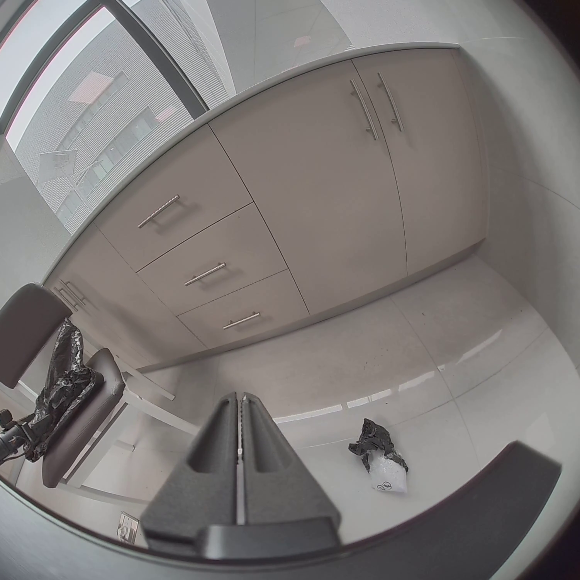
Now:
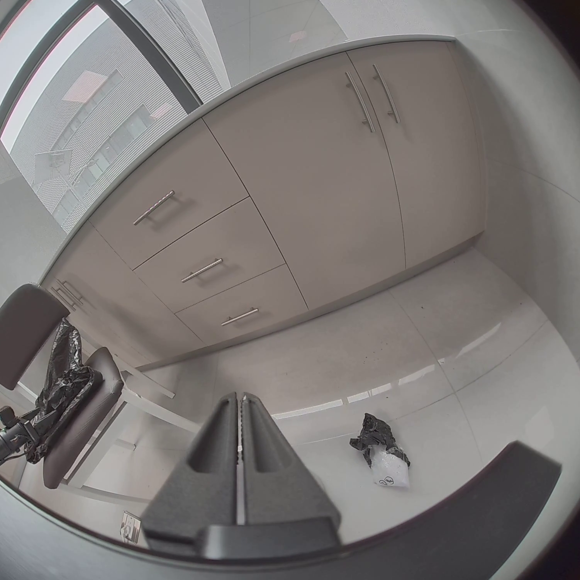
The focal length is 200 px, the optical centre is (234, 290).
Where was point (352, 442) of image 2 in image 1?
[351, 447]
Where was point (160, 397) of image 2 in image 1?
[160, 398]
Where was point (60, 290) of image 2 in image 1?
[63, 290]
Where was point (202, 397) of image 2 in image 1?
[202, 399]
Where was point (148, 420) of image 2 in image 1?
[148, 421]
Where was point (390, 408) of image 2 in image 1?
[390, 414]
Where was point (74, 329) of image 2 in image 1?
[76, 330]
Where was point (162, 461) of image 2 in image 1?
[161, 463]
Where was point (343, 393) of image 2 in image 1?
[343, 398]
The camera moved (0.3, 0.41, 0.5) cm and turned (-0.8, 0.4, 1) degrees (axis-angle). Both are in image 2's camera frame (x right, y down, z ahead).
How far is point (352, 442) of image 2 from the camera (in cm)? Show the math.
In image 1: (351, 447)
Lens distortion: too large to triangulate
Depth by eye ≈ 36.0 cm
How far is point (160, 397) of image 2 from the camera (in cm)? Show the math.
In image 1: (160, 398)
Lens distortion: too large to triangulate
Depth by eye ≈ 93.1 cm
